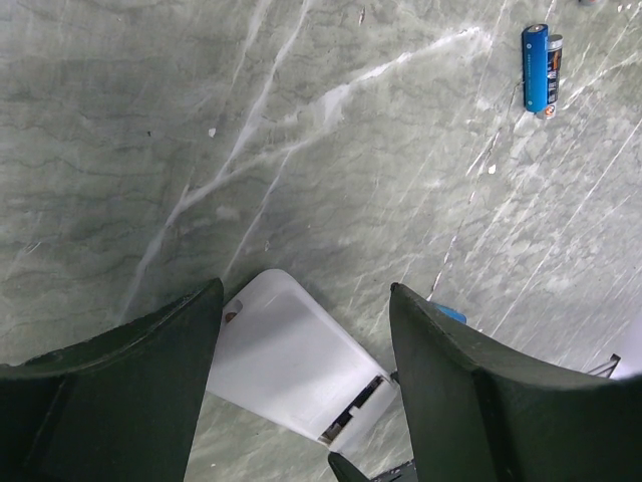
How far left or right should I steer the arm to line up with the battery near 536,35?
Right 10.7 cm

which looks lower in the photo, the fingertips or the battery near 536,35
The fingertips

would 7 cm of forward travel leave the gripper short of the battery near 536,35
Yes

